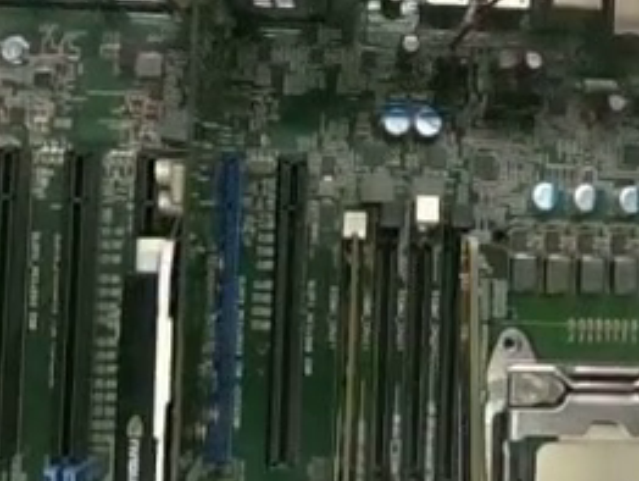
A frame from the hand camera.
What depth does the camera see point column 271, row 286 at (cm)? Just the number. 29.0
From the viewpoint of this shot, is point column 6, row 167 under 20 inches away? yes
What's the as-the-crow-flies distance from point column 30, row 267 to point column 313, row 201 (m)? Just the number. 0.085
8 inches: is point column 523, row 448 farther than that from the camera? yes
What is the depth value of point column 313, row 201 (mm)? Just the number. 292
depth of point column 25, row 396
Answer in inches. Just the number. 11.5
